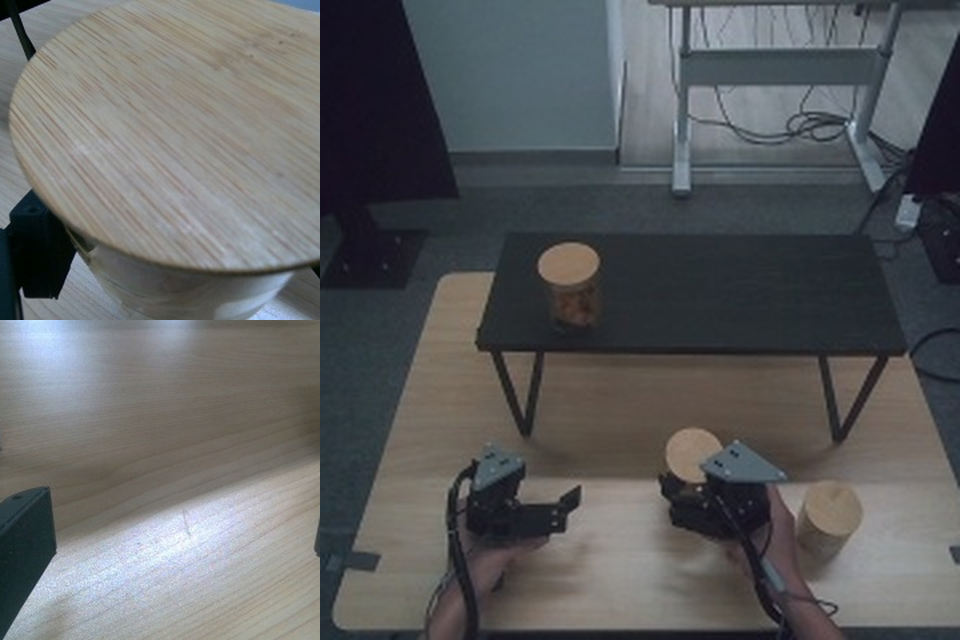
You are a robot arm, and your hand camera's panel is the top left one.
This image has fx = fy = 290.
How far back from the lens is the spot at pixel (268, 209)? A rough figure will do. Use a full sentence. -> Along the camera's viewing axis, the spot at pixel (268, 209) is 2 in out.
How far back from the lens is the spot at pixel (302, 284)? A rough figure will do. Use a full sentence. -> Along the camera's viewing axis, the spot at pixel (302, 284) is 6 in out.
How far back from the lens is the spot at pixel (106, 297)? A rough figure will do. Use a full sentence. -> Along the camera's viewing axis, the spot at pixel (106, 297) is 6 in out.
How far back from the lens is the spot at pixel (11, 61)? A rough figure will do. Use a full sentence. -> Along the camera's viewing axis, the spot at pixel (11, 61) is 13 in out.
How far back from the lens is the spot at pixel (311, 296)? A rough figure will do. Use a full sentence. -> Along the camera's viewing axis, the spot at pixel (311, 296) is 6 in out.
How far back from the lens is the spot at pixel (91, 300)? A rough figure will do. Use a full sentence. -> Along the camera's viewing axis, the spot at pixel (91, 300) is 6 in out.
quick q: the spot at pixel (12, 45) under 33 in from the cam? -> Yep.
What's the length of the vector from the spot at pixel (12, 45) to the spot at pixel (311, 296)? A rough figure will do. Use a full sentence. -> The distance separating the spot at pixel (12, 45) and the spot at pixel (311, 296) is roughly 15 in.
